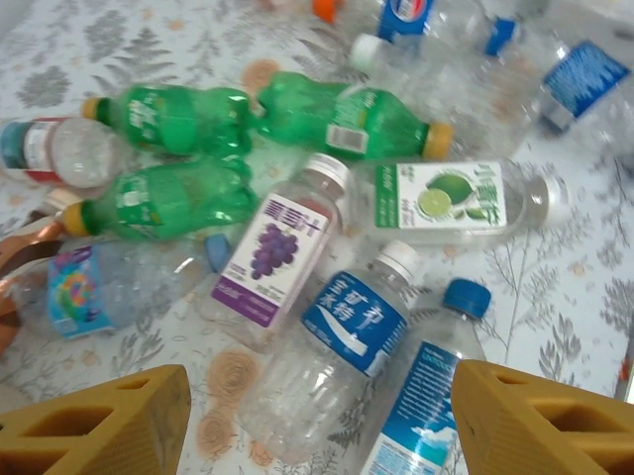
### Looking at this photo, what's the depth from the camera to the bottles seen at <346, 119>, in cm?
30.2 centimetres.

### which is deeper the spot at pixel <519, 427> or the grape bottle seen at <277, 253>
The grape bottle seen at <277, 253>.

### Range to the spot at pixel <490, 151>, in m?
0.335 metres.

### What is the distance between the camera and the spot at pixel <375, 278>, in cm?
27.2 centimetres.

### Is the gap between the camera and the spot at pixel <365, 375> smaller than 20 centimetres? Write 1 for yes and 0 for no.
0

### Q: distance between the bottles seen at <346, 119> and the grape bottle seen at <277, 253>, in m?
0.117 metres.

